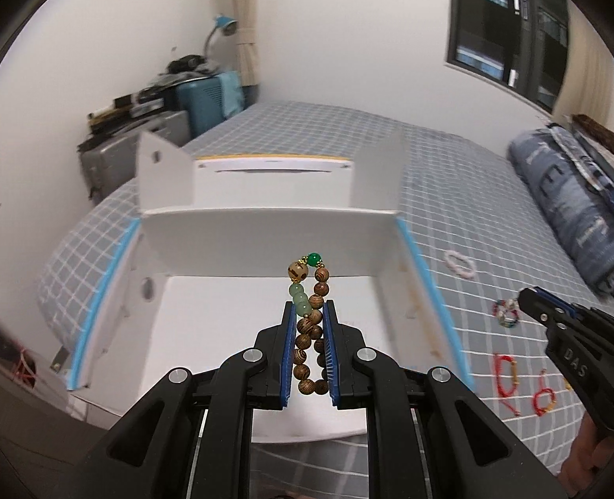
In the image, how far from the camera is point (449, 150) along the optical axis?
86.7cm

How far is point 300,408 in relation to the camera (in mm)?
221

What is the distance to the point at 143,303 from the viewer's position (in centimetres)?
25.1

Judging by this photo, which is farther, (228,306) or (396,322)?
(228,306)

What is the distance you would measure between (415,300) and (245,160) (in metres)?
0.41

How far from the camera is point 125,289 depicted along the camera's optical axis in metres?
0.21

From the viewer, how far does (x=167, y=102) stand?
0.77m

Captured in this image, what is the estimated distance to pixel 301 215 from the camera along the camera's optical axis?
27.8 centimetres

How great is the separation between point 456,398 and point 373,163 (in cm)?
38.8

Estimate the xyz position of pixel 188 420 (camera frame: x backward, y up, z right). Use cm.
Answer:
(-5.1, -5.0, -3.5)

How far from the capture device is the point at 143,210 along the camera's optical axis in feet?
0.84

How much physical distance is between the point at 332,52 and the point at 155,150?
3.585ft

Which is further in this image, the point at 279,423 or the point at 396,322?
the point at 396,322

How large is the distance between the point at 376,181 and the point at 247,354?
0.35 metres

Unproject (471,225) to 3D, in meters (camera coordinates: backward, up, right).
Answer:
(-0.520, 0.064, 0.427)

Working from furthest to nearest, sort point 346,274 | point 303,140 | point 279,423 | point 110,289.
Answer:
point 303,140 → point 346,274 → point 279,423 → point 110,289

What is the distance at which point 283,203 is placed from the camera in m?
0.49

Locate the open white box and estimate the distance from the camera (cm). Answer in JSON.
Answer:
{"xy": [216, 337], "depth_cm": 27.2}

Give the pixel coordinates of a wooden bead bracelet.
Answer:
(310, 340)
